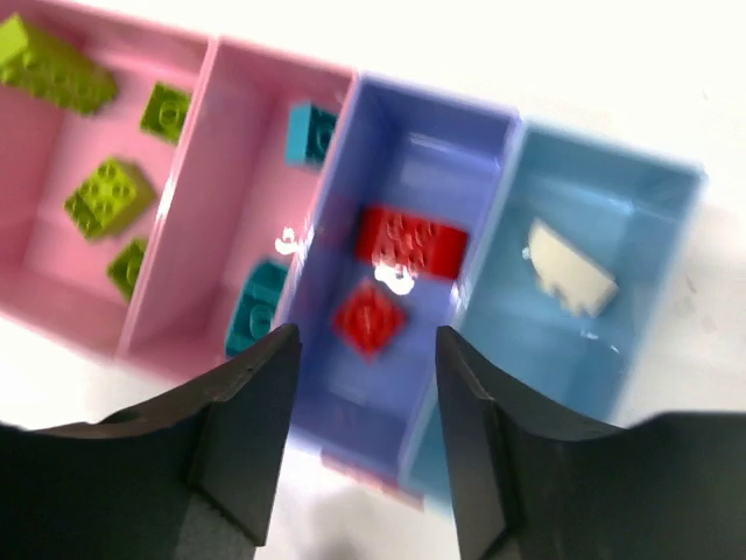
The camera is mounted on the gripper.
Prompt: From the camera's view, is the periwinkle bin at (x=423, y=154) positioned to the right of the gripper? (yes/no)
Response: Yes

Prompt: Where the periwinkle bin at (x=423, y=154) currently is, that's where the lime brick at (x=42, y=64) should go; what's the move in the camera's left/right, up/down and forward/back directions? I need it in inches. Positive means right and up and forward.
Response: [8.4, -1.9, 0.5]

